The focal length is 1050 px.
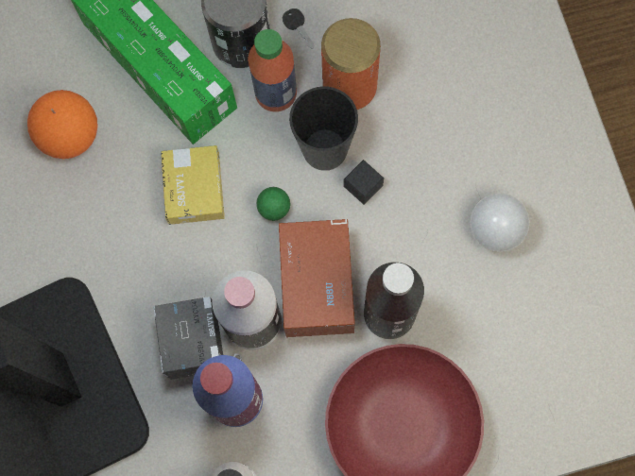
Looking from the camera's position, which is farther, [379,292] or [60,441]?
[60,441]

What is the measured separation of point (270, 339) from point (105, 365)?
7.50 inches

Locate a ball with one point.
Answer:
[273,203]

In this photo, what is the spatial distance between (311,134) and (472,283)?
0.26 metres

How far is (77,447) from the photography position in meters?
1.17

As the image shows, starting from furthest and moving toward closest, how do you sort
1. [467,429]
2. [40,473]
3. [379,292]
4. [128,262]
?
[128,262] > [467,429] > [379,292] > [40,473]

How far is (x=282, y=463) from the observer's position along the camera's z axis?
3.846 ft

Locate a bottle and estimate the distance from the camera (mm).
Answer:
[392,299], 1052 mm

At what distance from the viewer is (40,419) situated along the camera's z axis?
3.485 feet

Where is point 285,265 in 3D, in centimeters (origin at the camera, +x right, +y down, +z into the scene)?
(-3.5, 3.1, 116.7)

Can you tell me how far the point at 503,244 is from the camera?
1.18 metres

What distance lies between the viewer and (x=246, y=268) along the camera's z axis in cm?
122.9

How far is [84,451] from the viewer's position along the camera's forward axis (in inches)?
46.06

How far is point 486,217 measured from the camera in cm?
117.6

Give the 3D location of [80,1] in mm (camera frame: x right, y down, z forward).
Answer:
(-278, -278, 1237)

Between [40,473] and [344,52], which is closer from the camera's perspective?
[40,473]

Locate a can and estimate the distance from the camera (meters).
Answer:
(351, 59), 1.161 meters

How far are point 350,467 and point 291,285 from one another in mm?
207

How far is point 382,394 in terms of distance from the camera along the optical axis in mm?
1185

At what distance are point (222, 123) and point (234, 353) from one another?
0.28 meters
